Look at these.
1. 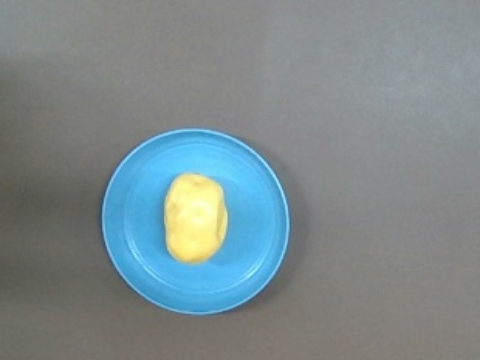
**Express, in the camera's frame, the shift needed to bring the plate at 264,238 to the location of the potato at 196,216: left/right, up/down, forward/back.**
left by 6.4 centimetres, up by 2.3 centimetres, back by 5.0 centimetres

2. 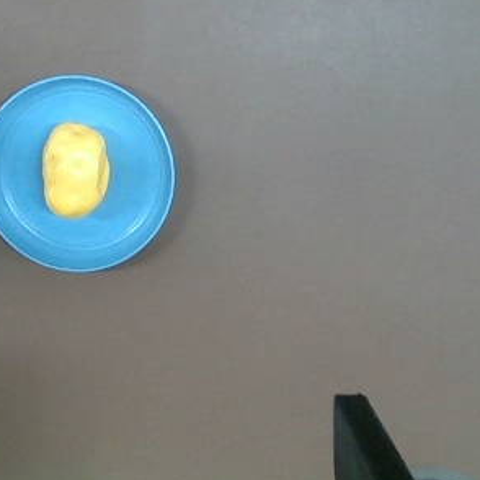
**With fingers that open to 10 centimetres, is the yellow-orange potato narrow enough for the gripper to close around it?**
yep

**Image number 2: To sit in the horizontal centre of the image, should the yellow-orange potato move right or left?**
right

